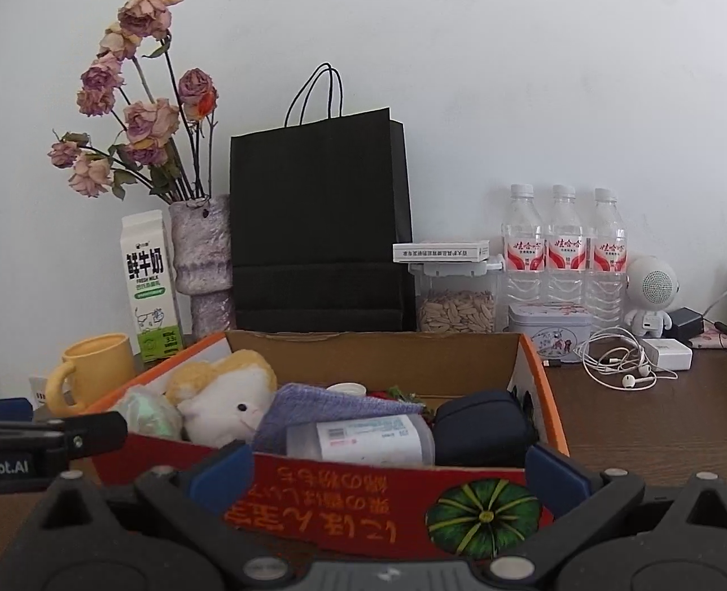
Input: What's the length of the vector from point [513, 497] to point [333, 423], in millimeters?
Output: 113
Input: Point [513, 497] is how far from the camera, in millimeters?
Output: 175
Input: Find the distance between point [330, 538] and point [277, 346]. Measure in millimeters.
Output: 264
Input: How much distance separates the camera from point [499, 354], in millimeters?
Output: 389
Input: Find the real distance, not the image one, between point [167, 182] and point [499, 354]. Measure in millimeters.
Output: 553
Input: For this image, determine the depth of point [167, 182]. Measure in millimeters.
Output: 609
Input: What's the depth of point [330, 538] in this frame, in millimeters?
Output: 210
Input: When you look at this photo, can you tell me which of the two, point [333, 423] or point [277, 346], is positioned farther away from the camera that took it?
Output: point [277, 346]
